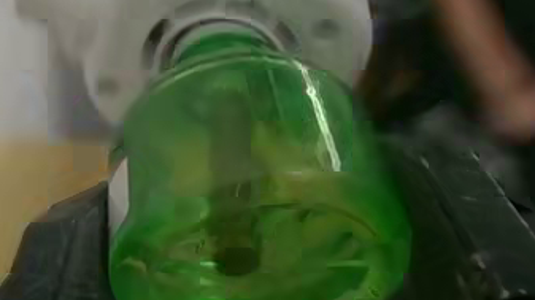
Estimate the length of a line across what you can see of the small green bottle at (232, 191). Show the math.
Real size ≈ 3.8 cm
Edges: (110, 191), (394, 191)
Size in pixels = 394 - 110 = 284 px
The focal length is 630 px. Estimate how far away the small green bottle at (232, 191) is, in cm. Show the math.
Distance = focal length × real size / size in pixels = 630 × 3.8 / 284 = 8.4 cm
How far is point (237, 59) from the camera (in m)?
0.093
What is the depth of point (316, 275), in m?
0.088
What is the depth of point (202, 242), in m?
0.081
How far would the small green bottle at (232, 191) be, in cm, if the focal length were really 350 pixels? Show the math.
Distance = focal length × real size / size in pixels = 350 × 3.8 / 284 = 4.7 cm
